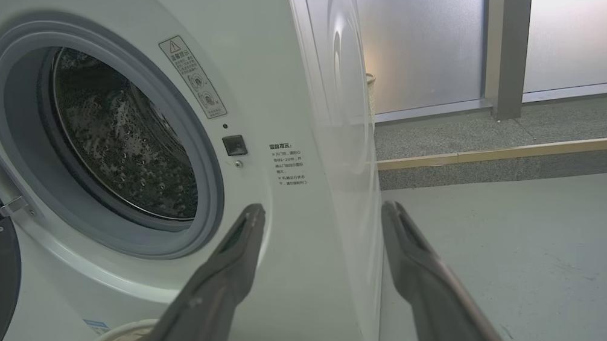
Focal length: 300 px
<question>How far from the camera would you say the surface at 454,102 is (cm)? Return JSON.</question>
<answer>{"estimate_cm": 118.7}</answer>
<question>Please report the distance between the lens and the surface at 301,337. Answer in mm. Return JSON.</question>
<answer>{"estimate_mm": 444}</answer>
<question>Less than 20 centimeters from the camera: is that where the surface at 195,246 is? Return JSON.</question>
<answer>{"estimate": false}</answer>
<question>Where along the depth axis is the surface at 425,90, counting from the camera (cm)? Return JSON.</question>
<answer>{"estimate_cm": 119.2}</answer>
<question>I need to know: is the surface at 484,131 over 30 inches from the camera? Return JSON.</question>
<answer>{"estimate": true}</answer>
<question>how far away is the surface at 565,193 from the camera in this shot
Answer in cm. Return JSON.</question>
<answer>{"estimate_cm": 80.6}</answer>
